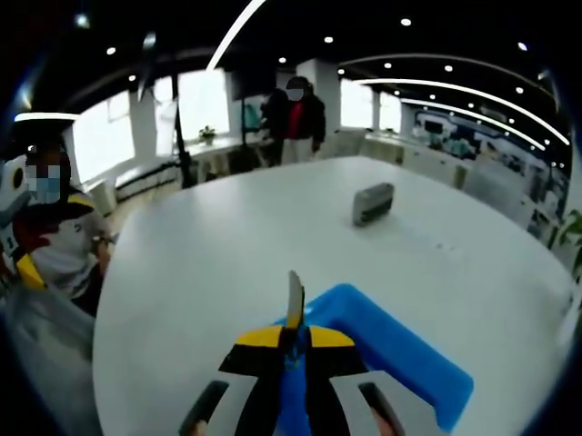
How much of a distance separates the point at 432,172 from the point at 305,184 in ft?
7.225

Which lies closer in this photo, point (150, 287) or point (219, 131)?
point (150, 287)

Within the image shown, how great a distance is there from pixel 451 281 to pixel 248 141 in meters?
2.117

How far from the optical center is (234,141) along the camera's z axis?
2.216 metres

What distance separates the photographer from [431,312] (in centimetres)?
18.5

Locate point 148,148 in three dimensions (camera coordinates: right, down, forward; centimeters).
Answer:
(-271.5, -155.6, 261.8)

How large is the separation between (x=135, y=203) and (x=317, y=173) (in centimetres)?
352.6

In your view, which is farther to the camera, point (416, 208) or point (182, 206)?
point (182, 206)

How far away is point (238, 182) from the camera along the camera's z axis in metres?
0.631

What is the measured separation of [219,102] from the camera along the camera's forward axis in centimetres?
305.5

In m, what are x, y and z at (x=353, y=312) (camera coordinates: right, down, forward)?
(0.057, 0.078, 0.165)

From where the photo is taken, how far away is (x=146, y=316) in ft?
0.608

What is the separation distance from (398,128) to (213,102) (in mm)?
5284

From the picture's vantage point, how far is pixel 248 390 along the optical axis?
0.047 meters

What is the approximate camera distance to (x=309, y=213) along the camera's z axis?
41.5 cm

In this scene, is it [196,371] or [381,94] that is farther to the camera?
[381,94]

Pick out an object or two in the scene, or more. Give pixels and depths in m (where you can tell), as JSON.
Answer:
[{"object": "tweezers", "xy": [293, 304]}, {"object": "container", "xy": [391, 349], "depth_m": 0.132}]

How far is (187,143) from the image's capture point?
2973 millimetres
